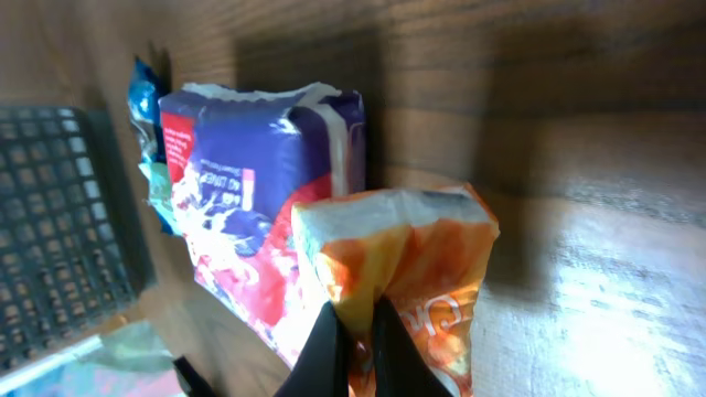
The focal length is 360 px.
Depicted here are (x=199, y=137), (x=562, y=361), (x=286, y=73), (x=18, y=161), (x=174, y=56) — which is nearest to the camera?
(x=562, y=361)

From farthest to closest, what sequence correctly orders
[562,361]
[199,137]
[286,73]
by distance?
[286,73]
[199,137]
[562,361]

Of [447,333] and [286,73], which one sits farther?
[286,73]

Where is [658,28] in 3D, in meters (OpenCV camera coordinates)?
(0.073, -0.040, 0.084)

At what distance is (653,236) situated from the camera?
0.313 feet

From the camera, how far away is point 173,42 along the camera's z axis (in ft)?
0.949

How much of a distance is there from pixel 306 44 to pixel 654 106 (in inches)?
5.51

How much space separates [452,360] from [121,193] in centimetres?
62.4

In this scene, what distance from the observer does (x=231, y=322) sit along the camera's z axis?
39.5cm

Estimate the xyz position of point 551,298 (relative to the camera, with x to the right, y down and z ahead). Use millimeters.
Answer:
(68, 34, 121)

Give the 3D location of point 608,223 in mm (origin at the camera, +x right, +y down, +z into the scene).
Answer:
(75, 8, 102)

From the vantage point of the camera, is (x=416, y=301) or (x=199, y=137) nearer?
(x=416, y=301)

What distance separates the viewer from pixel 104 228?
1.866 ft

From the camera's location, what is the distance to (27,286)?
0.512 m

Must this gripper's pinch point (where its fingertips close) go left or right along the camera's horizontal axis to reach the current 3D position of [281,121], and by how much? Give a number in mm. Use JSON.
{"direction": "left", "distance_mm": 24}

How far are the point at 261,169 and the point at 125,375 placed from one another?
1133 millimetres

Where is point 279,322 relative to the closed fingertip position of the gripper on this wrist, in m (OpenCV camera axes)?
(-0.031, 0.021, 0.064)

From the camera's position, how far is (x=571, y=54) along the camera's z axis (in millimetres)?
97

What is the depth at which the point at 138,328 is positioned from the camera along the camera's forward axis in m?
0.978

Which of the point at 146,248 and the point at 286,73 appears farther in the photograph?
the point at 146,248

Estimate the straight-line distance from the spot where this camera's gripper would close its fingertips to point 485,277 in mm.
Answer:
68

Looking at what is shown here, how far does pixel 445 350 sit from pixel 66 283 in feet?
2.130

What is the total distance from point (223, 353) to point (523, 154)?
0.458m

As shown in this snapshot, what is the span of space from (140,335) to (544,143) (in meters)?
1.155

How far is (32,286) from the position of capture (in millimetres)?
517

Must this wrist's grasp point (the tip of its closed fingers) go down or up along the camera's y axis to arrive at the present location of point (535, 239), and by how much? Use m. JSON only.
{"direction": "up", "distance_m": 0.021}

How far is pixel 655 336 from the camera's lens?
10.2 centimetres
